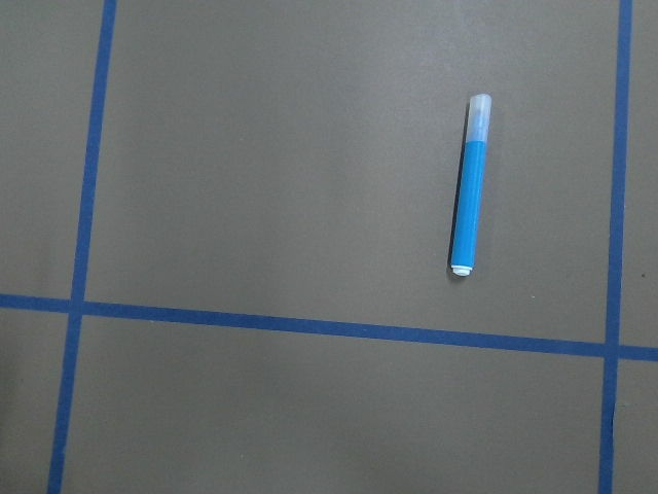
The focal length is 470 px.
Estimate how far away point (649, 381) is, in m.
0.34
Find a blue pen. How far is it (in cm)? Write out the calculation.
Location: (465, 241)
Edges: (461, 275), (480, 94)
Size in the image = sqrt((480 - 461)**2 + (275 - 94)**2) = 182 px
Physical size ~ 13.4 cm
Depth = focal length * physical size / size in the image = 470 * 13.4 / 182 = 34.6 cm
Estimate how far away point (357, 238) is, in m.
0.35
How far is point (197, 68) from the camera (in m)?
0.36
